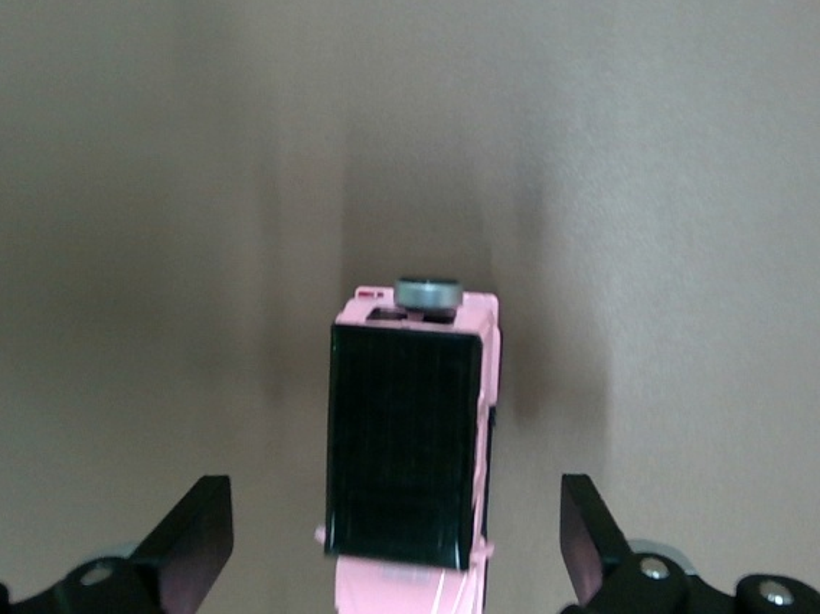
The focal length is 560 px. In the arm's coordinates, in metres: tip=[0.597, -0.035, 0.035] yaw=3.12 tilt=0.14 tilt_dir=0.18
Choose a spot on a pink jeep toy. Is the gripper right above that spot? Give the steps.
Pink jeep toy: at (407, 463)
Where the gripper would land: (397, 485)
Error right in the picture ≈ 0.008 m
Error up in the picture ≈ 0.016 m
Picture right, in the arm's axes = (cos(yaw), sin(yaw)) = (cos(3.12), sin(3.12)) = (-1.000, 0.022)
Picture up, in the arm's axes = (-sin(yaw), cos(yaw)) = (-0.022, -1.000)
Move = error right × picture right + error up × picture up = 0.008 × (-1.000, 0.022) + 0.016 × (-0.022, -1.000) = (-0.008, -0.016) m
Target = tip + move = (0.597, -0.035) + (-0.008, -0.016) = (0.589, -0.051) m
Length of the move = √((-0.008)² + (-0.016)²) = 0.018 m
Lined up (within 0.02 m)? 0.018 < 0.02, so yes
